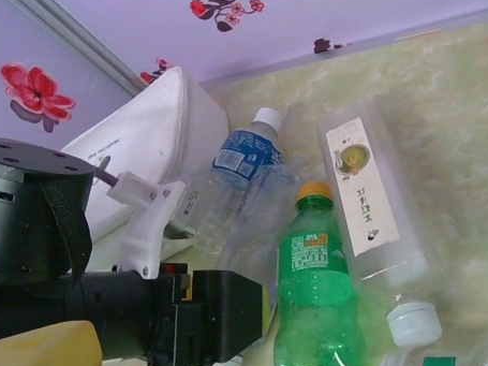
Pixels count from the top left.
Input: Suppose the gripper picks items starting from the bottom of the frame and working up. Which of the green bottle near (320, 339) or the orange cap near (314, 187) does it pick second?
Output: the orange cap
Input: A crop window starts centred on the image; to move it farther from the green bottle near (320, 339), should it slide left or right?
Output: left
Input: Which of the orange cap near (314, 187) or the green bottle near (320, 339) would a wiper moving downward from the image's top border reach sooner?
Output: the orange cap
